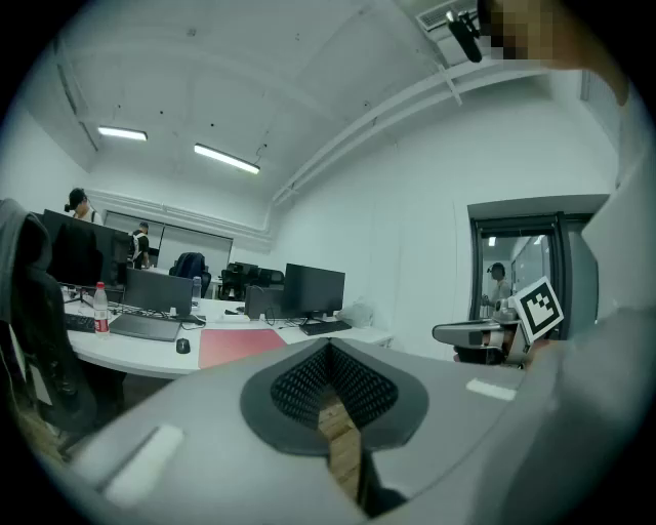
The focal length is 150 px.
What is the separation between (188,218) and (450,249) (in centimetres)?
456.8

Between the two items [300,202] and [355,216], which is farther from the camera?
[300,202]

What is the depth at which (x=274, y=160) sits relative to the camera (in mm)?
2787

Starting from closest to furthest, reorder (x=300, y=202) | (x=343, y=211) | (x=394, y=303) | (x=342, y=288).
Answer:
(x=394, y=303) → (x=342, y=288) → (x=343, y=211) → (x=300, y=202)

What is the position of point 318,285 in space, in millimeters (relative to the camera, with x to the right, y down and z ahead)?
(-74, 189, 1261)

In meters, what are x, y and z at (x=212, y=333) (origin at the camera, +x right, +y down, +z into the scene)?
(-0.621, 0.387, 0.683)

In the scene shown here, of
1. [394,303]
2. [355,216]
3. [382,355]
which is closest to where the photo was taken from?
[382,355]

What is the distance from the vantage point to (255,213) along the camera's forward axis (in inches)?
139.37

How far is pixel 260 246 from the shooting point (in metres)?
3.999

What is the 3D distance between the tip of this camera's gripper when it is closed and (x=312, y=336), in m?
0.946

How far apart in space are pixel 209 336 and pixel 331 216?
1.988 m

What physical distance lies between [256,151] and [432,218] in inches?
128.36

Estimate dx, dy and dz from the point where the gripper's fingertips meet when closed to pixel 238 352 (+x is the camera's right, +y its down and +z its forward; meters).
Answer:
(-0.414, 0.357, 0.482)

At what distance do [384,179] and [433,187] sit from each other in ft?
1.906

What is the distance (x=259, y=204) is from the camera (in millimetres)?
3586

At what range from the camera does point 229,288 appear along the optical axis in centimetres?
282.4

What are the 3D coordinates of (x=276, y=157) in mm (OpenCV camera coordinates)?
(-1037, -2150, 2710)

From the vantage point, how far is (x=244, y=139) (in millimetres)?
2241

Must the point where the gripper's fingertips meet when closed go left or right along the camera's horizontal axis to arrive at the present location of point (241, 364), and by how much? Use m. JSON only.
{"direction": "left", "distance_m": 0.054}

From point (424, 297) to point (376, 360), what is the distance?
1222 millimetres

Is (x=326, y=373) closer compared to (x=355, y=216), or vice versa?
(x=326, y=373)

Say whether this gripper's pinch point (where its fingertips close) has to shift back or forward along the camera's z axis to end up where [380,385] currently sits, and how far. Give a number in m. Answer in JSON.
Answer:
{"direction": "back", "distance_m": 0.050}

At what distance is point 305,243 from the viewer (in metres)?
2.606

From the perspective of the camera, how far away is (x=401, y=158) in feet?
4.552

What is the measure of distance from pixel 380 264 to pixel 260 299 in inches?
42.88

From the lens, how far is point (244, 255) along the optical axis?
374.5cm

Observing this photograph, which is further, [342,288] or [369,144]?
[369,144]
